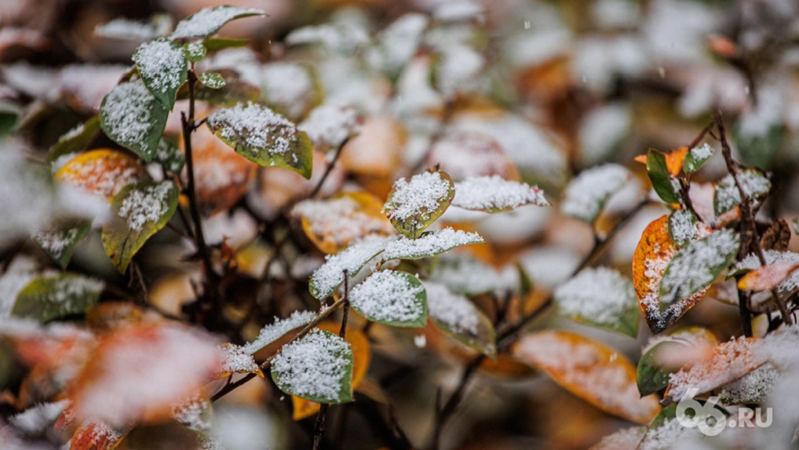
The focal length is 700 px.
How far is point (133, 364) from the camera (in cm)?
18.6
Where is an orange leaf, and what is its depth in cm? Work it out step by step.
Pixel: (589, 371)
Opposite edges: (524, 336), (657, 411)
Span in the image = √((657 − 524)² + (411 − 336)²) = 153 px
Physical span ≈ 5.6 cm
Distance from the camera = focal length × physical span / span in the image = 700 × 5.6 / 153 = 25.6 cm
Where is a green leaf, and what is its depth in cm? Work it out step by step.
Pixel: (263, 137)
Opposite edges: (213, 114), (311, 160)
Span in the image = √((311 − 213)² + (160 − 114)²) = 108 px
Physical span ≈ 3.2 cm
Distance from the camera = focal length × physical span / span in the image = 700 × 3.2 / 108 = 20.7 cm
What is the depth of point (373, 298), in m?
0.188
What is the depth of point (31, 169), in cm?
24.3
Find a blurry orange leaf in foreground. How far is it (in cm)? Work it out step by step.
Pixel: (143, 374)
Opposite edges: (73, 401), (215, 344)
Span in the image = √((215 − 73)² + (401 − 344)²) = 153 px
Physical span ≈ 4.1 cm
Distance from the camera = focal length × physical span / span in the image = 700 × 4.1 / 153 = 18.8 cm
